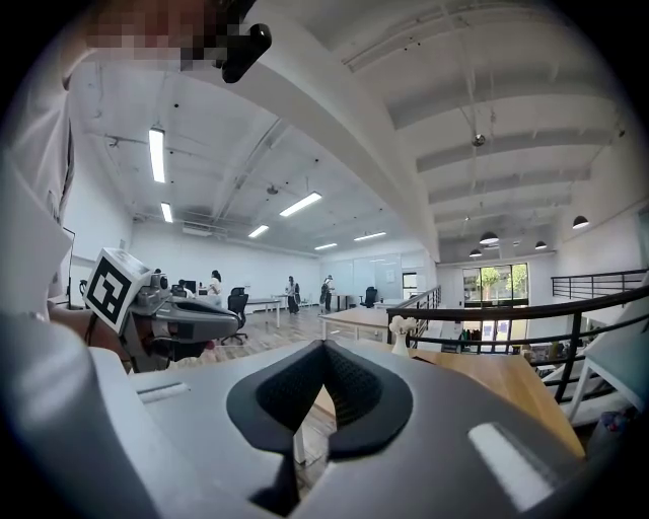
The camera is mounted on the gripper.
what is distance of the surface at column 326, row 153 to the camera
102 inches.
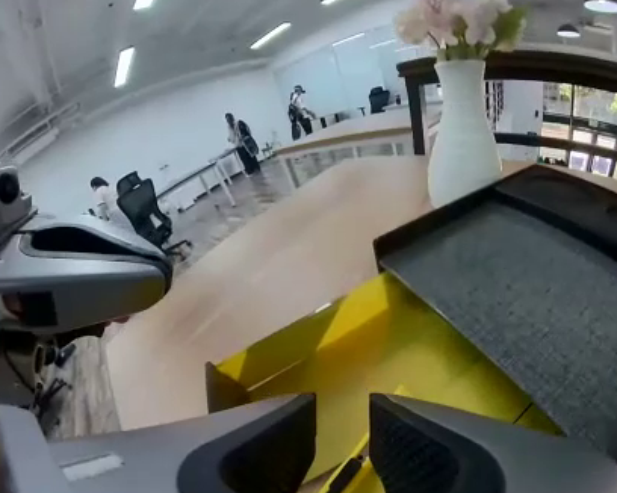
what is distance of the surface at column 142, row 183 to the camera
90 inches.
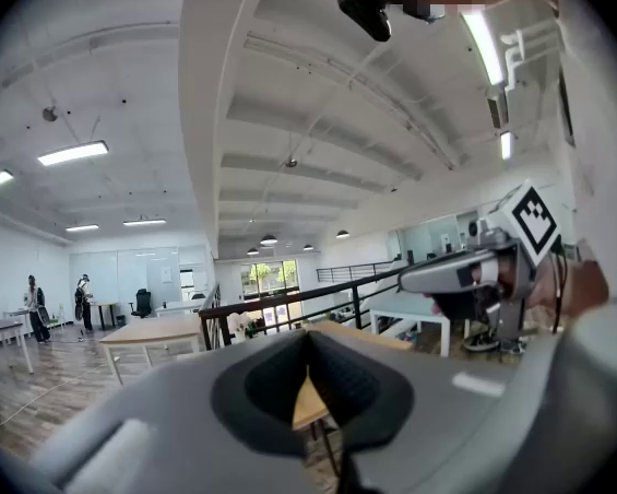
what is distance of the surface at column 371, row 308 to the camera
63 inches.
